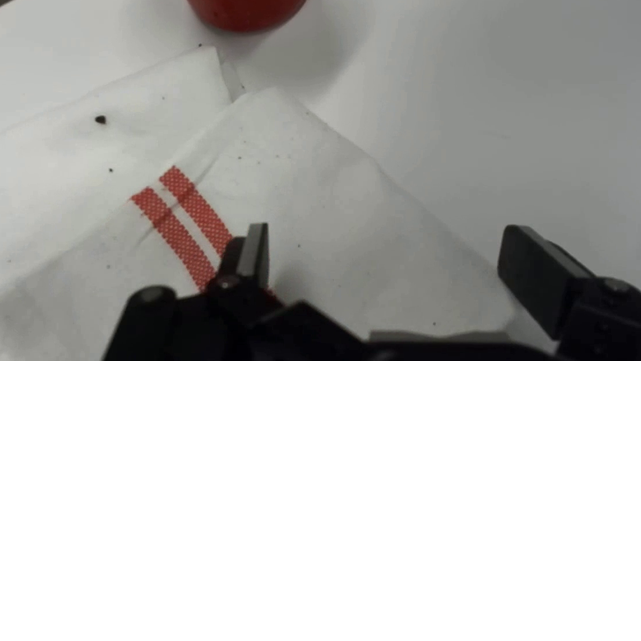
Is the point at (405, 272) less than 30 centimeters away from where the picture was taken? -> yep
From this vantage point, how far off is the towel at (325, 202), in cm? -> about 19.8 centimeters
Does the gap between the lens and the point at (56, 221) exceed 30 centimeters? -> nope
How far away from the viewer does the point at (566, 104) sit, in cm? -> about 21.8 centimeters
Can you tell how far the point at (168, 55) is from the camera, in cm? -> about 25.2 centimeters
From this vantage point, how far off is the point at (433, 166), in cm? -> about 21.6 centimeters
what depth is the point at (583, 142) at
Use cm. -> about 21.2 centimeters
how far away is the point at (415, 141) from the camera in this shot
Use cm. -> about 22.1 centimeters
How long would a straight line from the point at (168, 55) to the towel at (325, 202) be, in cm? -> about 13.8 centimeters
